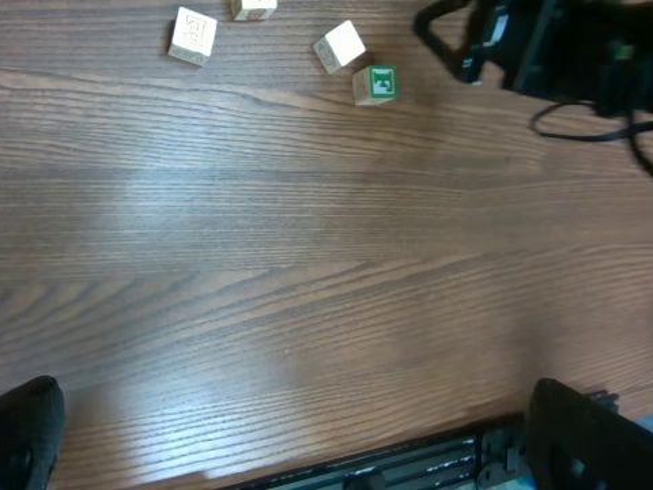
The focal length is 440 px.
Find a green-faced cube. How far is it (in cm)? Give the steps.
Pixel: (376, 80)
Edges: (354, 85), (397, 85)
Size in pixels = 397 − 354 = 43 px
Actual size ≈ 4.0 cm
Distance from the camera = focal length × actual size ÷ size in pixels = 440 × 4.0 ÷ 43 = 40.9 cm
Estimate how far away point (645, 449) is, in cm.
6.5
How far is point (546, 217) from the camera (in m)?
0.54
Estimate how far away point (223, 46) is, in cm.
37.8
